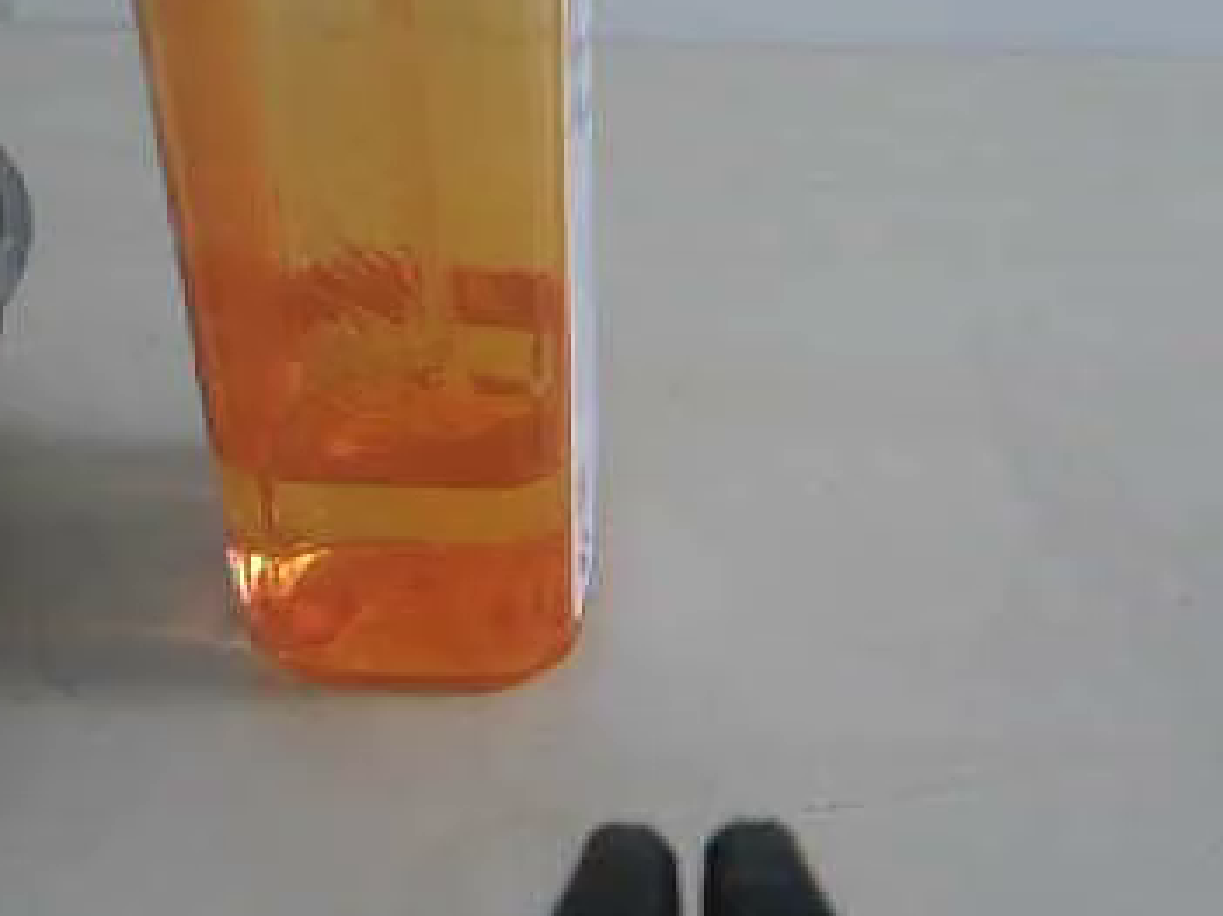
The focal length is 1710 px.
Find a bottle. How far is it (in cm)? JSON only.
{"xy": [395, 249], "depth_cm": 30.7}
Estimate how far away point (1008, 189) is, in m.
0.57
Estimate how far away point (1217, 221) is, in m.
0.56
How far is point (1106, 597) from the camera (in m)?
0.40
